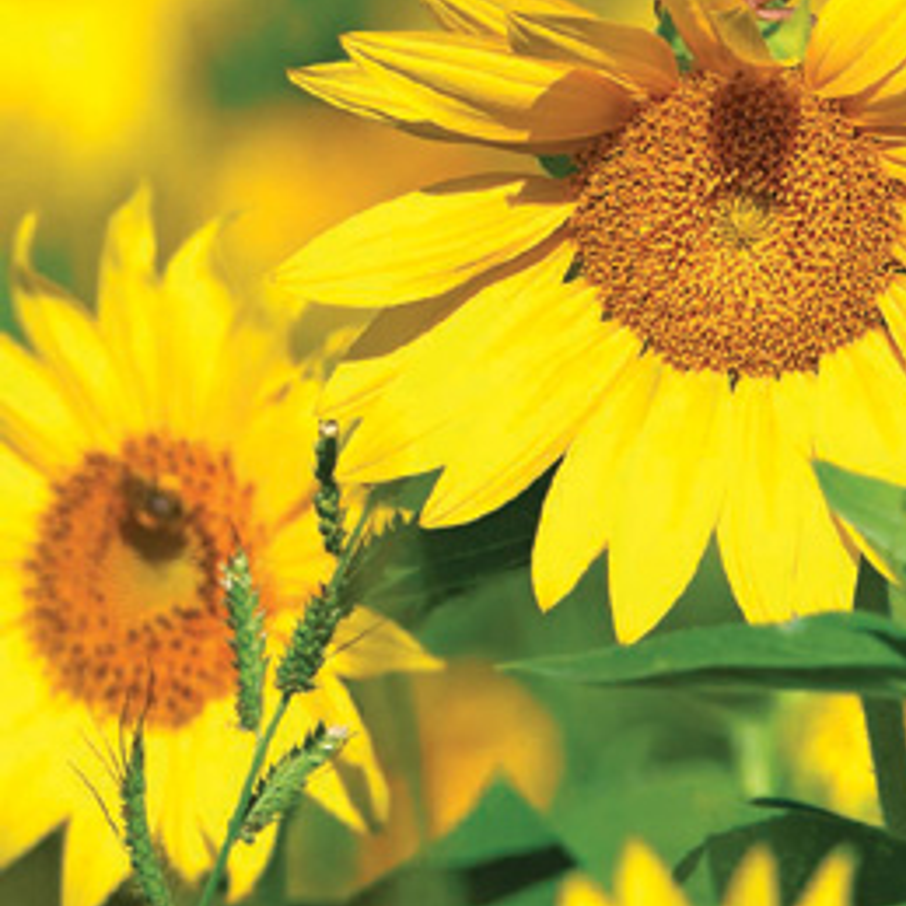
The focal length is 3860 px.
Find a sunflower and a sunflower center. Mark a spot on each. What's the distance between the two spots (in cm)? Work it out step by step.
Sunflower: at (704, 260), depth ~ 61.7 cm
Sunflower center: at (739, 225), depth ~ 61.4 cm
Difference in the image plane ~ 0.8 cm
Depth difference = 61.7 - 61.4 = 0.3 cm
Distance = sqrt(difference in the image plane**2 + depth difference**2) = sqrt(0.8**2 + 0.3**2) = 0.9 cm
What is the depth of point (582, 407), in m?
0.611
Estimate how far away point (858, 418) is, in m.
0.604
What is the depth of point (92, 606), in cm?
62.8
